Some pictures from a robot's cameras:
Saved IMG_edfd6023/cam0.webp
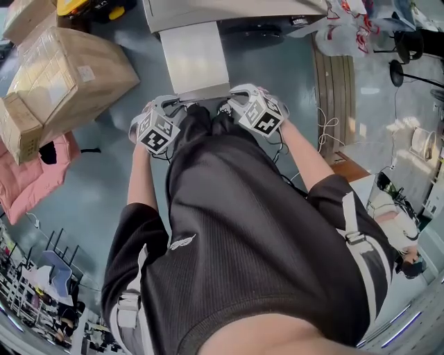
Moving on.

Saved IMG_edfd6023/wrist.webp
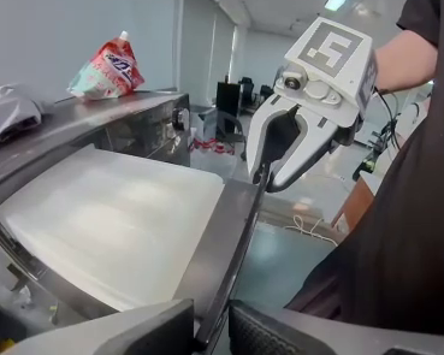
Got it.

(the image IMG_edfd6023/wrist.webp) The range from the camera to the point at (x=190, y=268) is 122 millimeters.
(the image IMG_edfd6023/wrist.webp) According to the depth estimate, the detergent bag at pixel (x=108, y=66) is 451 millimeters from the camera.
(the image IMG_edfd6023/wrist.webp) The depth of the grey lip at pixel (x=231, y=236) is 144 millimeters.
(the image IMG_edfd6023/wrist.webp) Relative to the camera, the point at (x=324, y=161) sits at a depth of 3194 millimeters.
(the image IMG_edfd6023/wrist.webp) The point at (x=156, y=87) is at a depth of 1825 millimeters.
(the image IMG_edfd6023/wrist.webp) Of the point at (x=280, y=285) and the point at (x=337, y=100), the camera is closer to the point at (x=337, y=100).
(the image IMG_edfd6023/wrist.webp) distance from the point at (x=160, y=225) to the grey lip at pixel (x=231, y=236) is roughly 63 millimeters
